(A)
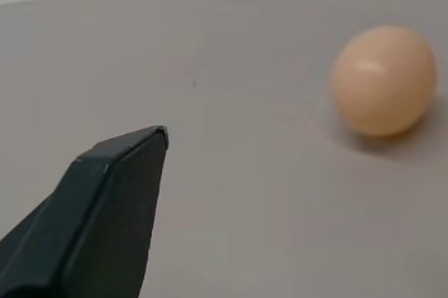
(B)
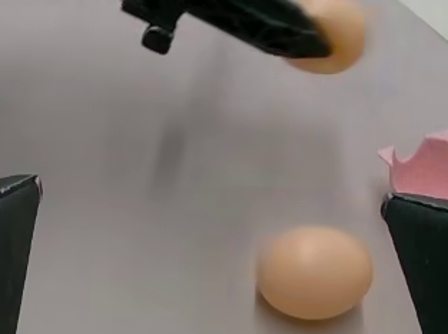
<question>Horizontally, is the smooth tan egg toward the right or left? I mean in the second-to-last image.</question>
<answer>Right</answer>
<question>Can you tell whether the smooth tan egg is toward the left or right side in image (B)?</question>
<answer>Right</answer>
